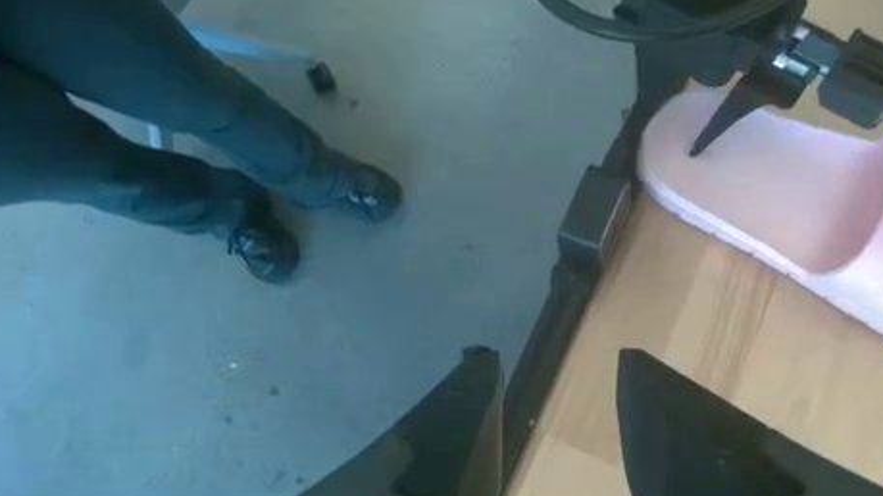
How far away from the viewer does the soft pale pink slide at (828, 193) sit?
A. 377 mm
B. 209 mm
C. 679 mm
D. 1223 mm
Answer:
A
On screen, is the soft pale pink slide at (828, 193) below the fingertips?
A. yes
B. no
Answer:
B
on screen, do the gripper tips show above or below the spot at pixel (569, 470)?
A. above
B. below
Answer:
A
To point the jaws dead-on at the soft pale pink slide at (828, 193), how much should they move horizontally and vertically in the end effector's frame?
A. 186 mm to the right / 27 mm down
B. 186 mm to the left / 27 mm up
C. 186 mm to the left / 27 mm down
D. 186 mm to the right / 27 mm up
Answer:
A
